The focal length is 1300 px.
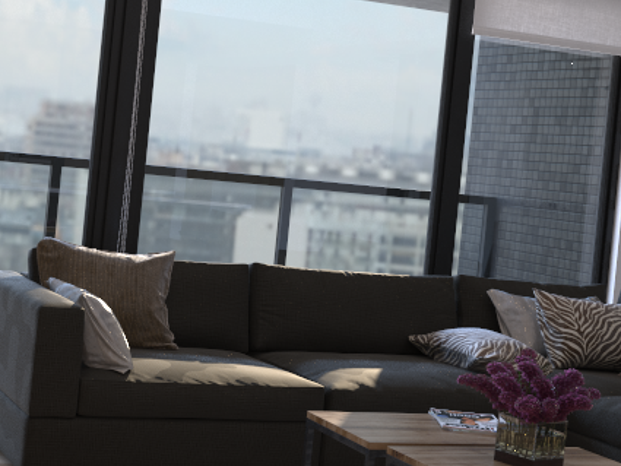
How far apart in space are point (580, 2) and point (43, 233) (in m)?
2.84

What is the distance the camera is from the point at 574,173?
21.4 ft

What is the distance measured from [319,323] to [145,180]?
39.1 inches

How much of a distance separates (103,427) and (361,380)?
3.23ft

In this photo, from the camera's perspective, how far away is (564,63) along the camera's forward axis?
254 inches

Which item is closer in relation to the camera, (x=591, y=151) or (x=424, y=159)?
(x=424, y=159)

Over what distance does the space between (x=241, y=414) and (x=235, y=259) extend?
57.4 inches

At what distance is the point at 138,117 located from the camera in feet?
18.0

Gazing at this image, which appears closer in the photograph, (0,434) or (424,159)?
(0,434)

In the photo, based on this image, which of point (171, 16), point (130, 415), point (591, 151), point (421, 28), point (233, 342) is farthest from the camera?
point (591, 151)

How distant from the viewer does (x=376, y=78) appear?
6005 mm

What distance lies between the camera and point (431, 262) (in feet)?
20.3

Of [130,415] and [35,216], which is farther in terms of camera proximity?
[35,216]

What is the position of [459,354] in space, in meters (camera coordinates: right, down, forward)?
(0.57, 0.47, 5.15)

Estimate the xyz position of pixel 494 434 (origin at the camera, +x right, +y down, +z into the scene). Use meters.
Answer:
(0.54, 0.60, 3.98)

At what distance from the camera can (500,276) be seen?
6.39 meters

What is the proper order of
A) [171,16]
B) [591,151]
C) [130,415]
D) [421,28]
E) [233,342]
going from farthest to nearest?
1. [591,151]
2. [421,28]
3. [171,16]
4. [233,342]
5. [130,415]

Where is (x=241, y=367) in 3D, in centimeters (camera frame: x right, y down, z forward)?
(-24, 47, 458)

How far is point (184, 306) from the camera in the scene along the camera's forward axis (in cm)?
505

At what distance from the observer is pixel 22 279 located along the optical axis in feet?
15.4

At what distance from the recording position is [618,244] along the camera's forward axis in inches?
259

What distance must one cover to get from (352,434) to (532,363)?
0.55 m

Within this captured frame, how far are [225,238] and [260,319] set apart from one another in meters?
0.67
